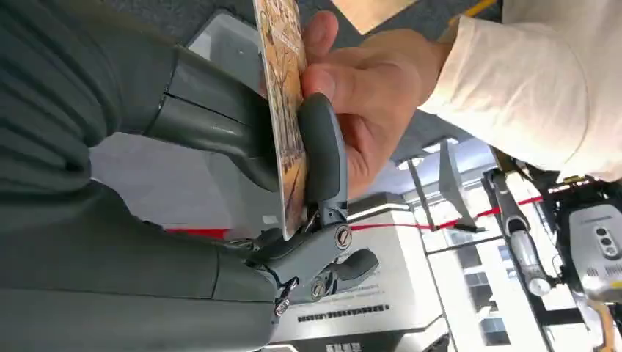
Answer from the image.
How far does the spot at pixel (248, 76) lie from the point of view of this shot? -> 4.1ft
